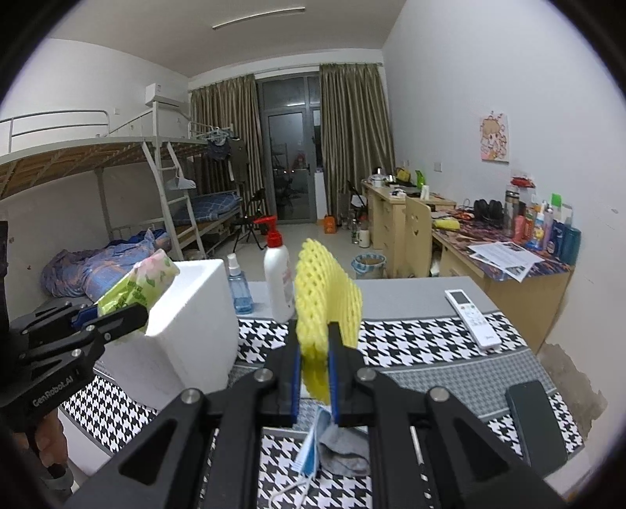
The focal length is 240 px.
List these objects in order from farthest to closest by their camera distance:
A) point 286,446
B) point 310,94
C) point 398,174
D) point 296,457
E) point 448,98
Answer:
point 310,94, point 398,174, point 448,98, point 286,446, point 296,457

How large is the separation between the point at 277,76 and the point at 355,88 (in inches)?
51.14

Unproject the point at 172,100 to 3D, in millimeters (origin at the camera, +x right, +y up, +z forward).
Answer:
(-2202, 2603, 2593)

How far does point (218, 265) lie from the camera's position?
32.0cm

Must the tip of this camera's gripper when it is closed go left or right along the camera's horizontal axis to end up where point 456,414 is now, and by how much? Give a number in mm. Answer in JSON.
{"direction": "right", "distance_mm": 40}

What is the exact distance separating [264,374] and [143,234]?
7.414 feet

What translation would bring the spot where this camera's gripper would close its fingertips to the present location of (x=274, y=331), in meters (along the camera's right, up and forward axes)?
(-0.075, -0.084, 0.307)

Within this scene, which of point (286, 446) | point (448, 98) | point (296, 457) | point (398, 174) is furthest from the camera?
point (398, 174)

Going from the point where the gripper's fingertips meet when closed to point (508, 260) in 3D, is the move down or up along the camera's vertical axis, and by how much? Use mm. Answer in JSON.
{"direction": "up", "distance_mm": 58}

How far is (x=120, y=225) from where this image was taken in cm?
212.7

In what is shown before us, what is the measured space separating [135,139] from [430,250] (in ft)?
7.169

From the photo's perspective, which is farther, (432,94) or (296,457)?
(432,94)

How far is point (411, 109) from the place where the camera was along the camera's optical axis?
7.380 ft

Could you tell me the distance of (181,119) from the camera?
3.070 meters

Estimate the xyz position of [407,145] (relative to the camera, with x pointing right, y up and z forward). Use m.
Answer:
(1.223, 1.577, 2.667)

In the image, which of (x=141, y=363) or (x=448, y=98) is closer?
(x=141, y=363)

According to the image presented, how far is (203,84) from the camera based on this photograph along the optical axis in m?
3.018

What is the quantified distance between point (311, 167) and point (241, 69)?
2247 mm

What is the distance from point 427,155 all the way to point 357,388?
8.628ft

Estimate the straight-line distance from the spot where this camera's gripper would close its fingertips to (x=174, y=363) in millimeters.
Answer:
169

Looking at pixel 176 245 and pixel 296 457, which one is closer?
pixel 296 457

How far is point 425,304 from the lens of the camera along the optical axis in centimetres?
47.0

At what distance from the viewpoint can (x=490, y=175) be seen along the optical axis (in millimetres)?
1136

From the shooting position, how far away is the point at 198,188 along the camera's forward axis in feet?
12.324

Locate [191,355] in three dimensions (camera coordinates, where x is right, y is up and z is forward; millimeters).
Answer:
(-136, -99, 231)

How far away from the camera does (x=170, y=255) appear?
191.9 cm

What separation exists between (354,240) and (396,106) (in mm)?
2102
